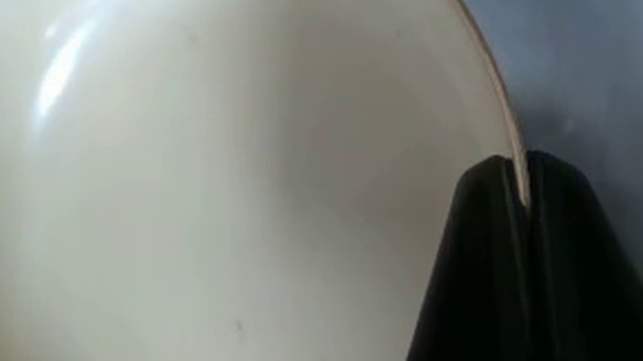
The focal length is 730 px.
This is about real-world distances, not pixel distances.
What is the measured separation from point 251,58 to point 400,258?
0.066 m

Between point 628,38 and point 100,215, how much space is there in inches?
22.15

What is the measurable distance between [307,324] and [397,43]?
0.258 ft

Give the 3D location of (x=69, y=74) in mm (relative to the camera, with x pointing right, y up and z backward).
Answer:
(-67, 29, -218)

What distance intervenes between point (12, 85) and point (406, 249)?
0.116 metres

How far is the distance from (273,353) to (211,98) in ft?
0.233

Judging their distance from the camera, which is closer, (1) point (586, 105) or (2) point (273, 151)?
(2) point (273, 151)

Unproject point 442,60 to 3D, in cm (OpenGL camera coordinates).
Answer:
(2.8, 2.8, -16.8)

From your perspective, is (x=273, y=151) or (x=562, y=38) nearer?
(x=273, y=151)

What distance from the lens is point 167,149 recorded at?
0.699 feet

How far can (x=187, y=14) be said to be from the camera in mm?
205

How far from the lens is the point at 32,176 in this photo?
22.2cm

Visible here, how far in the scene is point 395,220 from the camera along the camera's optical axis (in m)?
0.187

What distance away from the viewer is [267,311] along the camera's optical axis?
0.670ft

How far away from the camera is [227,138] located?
0.207 metres

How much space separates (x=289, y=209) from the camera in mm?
202

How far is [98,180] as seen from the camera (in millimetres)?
220

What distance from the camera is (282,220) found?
203 millimetres

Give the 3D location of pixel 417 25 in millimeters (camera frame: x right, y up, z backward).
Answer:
(23, 36, -169)

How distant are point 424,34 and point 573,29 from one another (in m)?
0.556

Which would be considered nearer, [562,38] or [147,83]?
[147,83]
